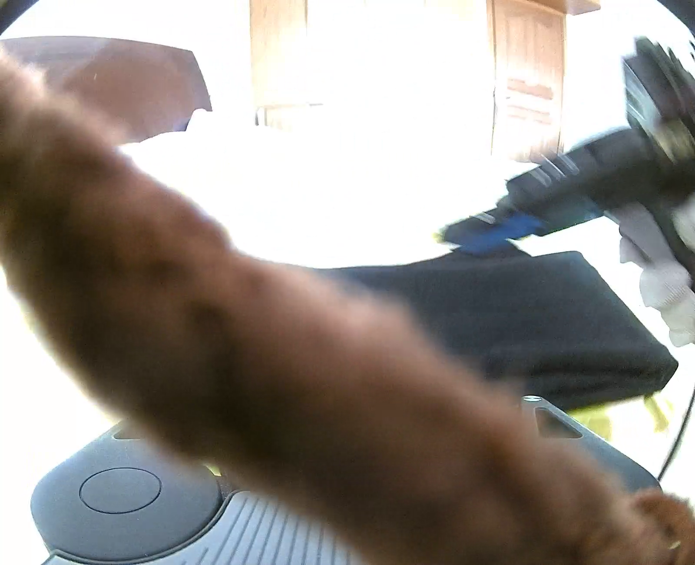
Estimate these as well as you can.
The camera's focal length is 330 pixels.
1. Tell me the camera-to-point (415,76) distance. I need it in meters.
1.88 meters.
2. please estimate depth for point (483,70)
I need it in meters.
2.21 meters.
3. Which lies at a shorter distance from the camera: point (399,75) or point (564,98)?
Point (399,75).
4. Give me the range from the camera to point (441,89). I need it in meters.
1.94 meters.
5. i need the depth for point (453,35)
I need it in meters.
1.68 meters.
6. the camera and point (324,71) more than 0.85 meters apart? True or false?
True.
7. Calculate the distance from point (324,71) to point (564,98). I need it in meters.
2.39 meters.
